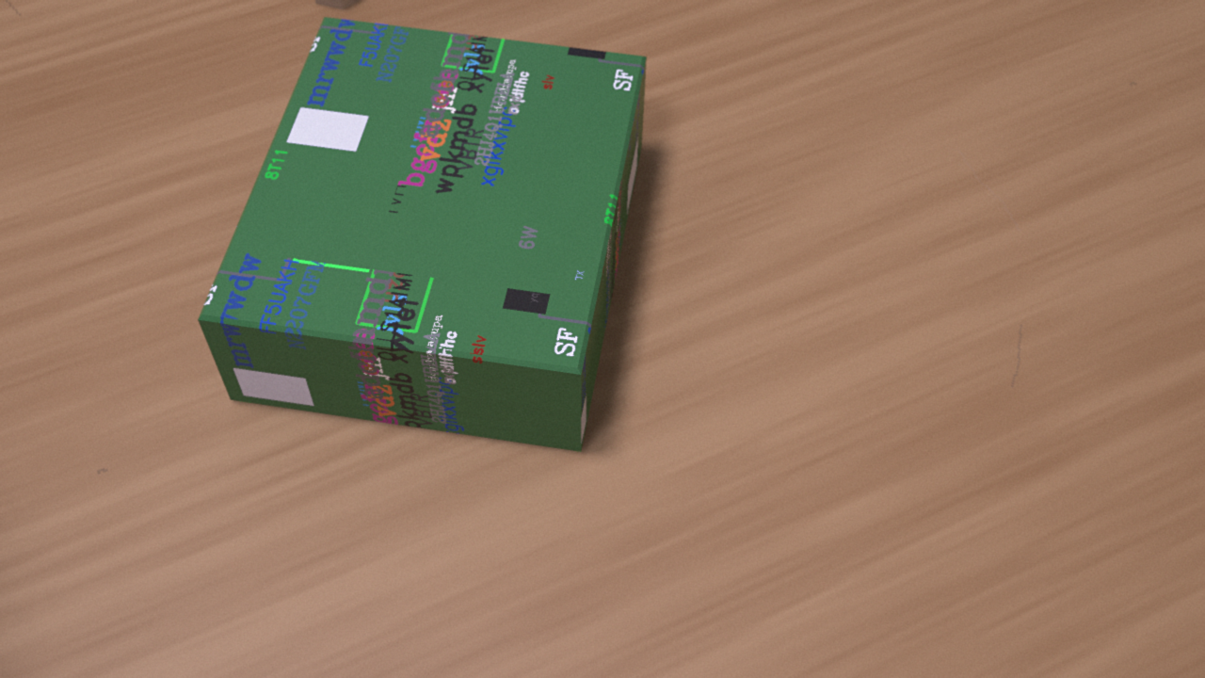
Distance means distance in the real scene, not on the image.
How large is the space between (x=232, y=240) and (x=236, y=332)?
0.020 m

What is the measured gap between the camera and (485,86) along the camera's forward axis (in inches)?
10.90

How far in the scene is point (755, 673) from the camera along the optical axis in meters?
0.235

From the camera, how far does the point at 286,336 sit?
24.2 centimetres

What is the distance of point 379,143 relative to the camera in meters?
0.267

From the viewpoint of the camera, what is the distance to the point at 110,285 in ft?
0.926

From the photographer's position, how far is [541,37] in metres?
0.328

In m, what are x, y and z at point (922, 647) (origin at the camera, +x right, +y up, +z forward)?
(0.058, -0.056, 0.238)

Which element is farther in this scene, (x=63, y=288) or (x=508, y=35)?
(x=508, y=35)

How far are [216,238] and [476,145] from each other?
66mm

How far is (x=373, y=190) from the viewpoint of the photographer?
260mm

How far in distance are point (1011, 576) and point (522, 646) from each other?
92mm

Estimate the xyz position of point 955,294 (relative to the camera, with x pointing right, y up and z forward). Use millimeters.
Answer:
(76, 10, 284)

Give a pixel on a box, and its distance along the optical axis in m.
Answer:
[434, 234], 0.254 m

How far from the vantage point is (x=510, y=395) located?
0.808 ft

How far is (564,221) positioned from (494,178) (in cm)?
1.8

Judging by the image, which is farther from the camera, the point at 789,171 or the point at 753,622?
the point at 789,171

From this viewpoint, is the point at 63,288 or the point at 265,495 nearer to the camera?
the point at 265,495
